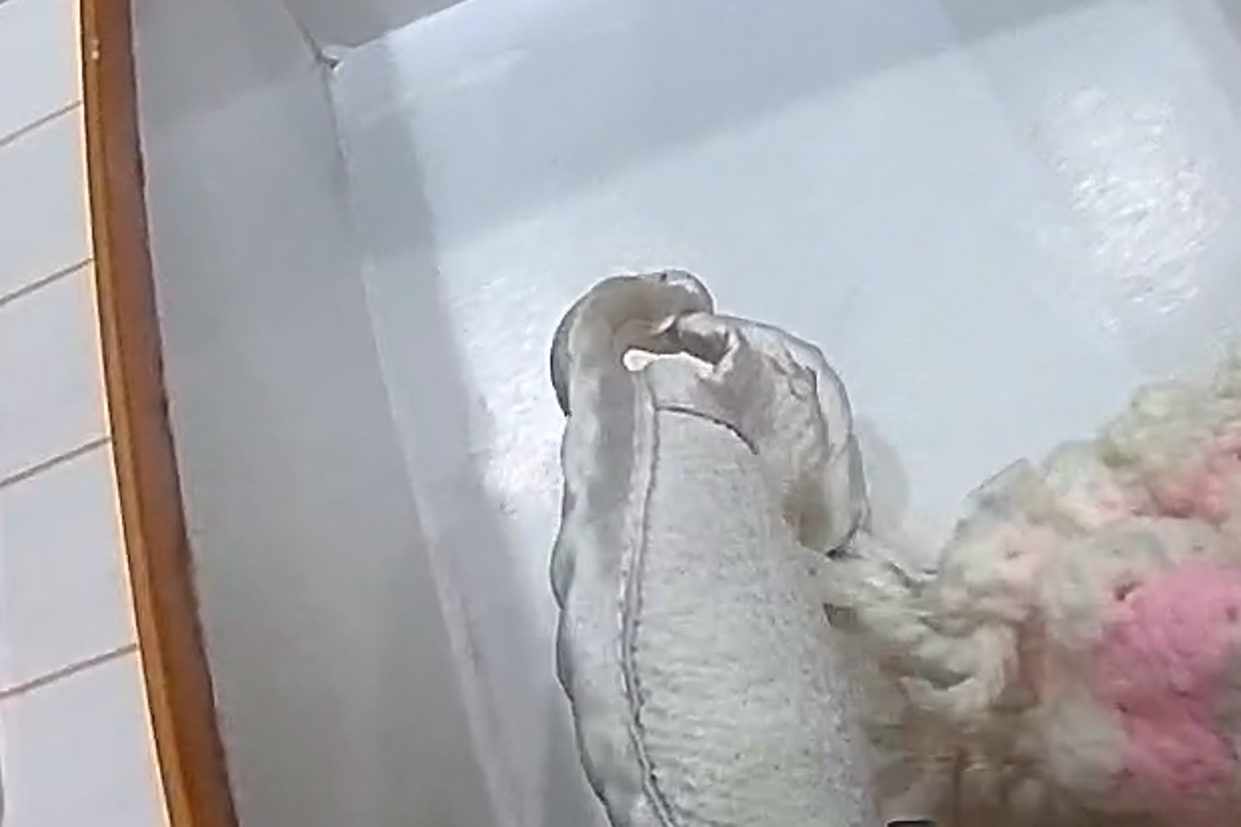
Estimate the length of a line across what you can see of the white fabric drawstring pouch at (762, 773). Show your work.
Actual size ~ 2.5 cm
Endpoints: (598, 795), (876, 759)
Apparent size = sqrt((876 - 598)**2 + (795 - 759)**2) = 280 px
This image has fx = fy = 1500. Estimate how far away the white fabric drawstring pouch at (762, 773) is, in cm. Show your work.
Distance = focal length * actual size / apparent size = 1500 * 2.5 / 280 = 13.4 cm
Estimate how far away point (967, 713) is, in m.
0.177
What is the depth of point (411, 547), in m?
0.250
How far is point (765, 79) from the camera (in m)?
0.294
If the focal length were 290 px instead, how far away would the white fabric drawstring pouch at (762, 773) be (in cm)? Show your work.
Distance = focal length * actual size / apparent size = 290 * 2.5 / 280 = 2.6 cm
